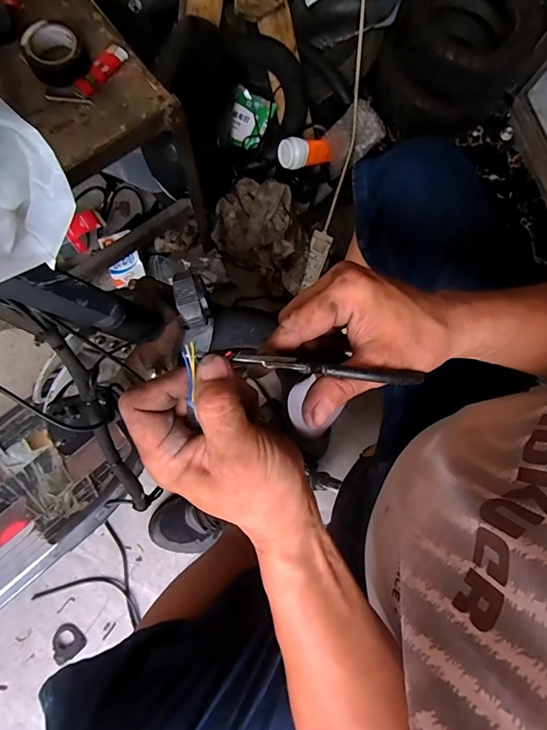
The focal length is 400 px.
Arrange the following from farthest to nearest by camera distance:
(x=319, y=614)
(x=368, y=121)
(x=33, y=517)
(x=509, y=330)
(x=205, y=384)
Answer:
(x=368, y=121)
(x=33, y=517)
(x=509, y=330)
(x=319, y=614)
(x=205, y=384)

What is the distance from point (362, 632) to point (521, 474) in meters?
0.153

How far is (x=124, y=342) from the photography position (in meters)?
0.484

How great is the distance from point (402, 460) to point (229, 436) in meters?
0.257

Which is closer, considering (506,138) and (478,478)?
(478,478)

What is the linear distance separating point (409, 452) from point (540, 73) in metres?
0.974

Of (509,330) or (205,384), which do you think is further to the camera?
(509,330)

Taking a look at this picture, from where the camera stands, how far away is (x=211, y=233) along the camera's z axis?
31.28 inches

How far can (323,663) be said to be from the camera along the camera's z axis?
257 mm

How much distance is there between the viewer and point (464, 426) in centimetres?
36.7

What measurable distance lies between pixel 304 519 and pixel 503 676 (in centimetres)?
12.4

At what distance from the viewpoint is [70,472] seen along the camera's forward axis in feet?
1.852

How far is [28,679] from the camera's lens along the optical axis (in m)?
0.660

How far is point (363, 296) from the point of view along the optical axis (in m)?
0.261

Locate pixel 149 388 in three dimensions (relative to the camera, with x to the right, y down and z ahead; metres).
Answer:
(-0.072, 0.014, 0.233)

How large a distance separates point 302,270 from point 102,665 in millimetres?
686

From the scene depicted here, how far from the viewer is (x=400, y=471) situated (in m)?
0.400

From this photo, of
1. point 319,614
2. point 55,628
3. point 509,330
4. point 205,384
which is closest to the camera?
point 205,384

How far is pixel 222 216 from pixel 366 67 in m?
0.456

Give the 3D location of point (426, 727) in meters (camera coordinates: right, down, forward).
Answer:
(0.083, 0.196, 0.217)

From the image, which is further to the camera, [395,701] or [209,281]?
[209,281]

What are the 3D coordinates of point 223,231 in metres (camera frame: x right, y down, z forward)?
(-0.101, -0.269, 0.812)

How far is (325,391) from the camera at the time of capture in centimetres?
25.7
